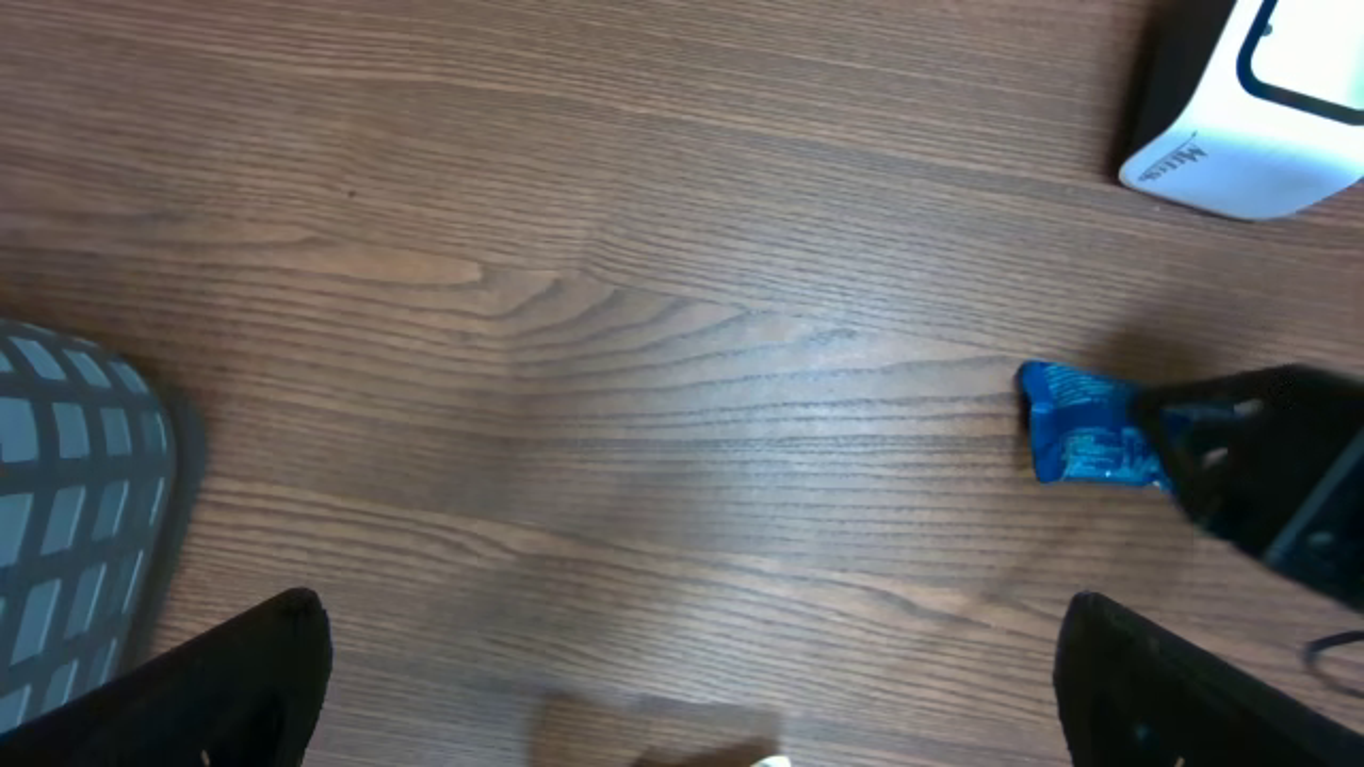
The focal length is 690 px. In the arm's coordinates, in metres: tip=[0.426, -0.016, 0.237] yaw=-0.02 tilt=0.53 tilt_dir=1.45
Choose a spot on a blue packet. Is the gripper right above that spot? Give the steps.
Blue packet: pixel (1092, 448)
Going straight down, the gripper lands at: (654, 492)
Offset right in the image ≈ 0.205 m
Offset up in the image ≈ 0.023 m
Image right, in the arm's axes = (cos(yaw), sin(yaw)) = (cos(-0.02), sin(-0.02)) = (1.000, -0.020)
Image up, in the arm's axes = (-sin(yaw), cos(yaw)) = (0.020, 1.000)
Move = offset right × image right + offset up × image up = 0.205 × (1.000, -0.020) + 0.023 × (0.020, 1.000) = (0.205, 0.019) m
New position = tip + move = (0.426, -0.016) + (0.205, 0.019) = (0.631, 0.003) m
Length of the move = √(0.205² + 0.019²) = 0.206 m
Lined up (within 0.02 m)? 0.206 ≥ 0.02, so no
